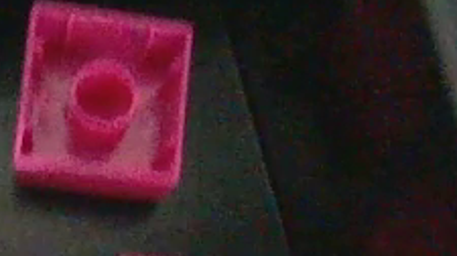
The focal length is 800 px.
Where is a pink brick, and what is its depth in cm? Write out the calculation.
Position in the image: (104, 82)
Endpoints: (93, 195), (114, 11)
Apparent size = √((114 - 93)² + (195 - 11)²) = 185 px
Real size ≈ 3.6 cm
Depth = focal length · real size / apparent size = 800 · 3.6 / 185 = 15.6 cm
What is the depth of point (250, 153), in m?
0.18
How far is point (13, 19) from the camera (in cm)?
17.4
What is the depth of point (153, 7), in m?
0.18
